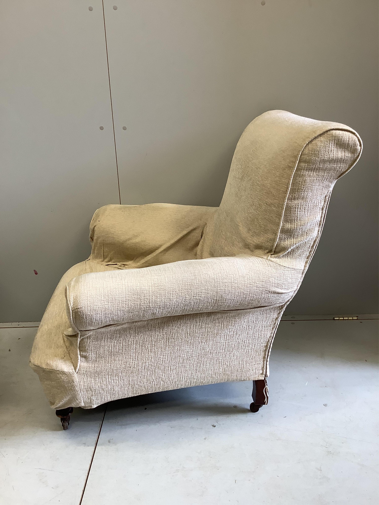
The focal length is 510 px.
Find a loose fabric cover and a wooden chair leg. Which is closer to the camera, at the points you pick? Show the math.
Loose fabric cover: pixel (166, 297), depth ≈ 132.3 cm
Wooden chair leg: pixel (259, 395), depth ≈ 160.5 cm
Depths: 132.3 < 160.5
Closer to the camera: loose fabric cover
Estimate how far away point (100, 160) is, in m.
1.97
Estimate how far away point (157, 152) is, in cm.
196.6
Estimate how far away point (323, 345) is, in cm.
199.4
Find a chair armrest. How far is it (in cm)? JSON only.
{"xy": [177, 291], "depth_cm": 132.7}
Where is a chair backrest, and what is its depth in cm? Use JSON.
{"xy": [279, 188], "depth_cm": 135.5}
